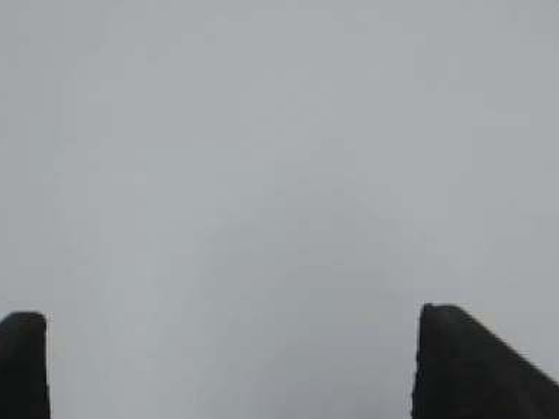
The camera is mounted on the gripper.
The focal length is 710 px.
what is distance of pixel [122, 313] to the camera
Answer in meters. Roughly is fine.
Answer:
0.38
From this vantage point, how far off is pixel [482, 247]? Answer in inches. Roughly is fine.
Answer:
17
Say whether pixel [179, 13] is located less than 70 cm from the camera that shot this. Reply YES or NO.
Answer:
YES
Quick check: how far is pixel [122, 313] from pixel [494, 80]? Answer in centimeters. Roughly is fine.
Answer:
30
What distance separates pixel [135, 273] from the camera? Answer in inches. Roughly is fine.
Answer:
16
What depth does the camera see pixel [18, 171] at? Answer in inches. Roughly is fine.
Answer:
17
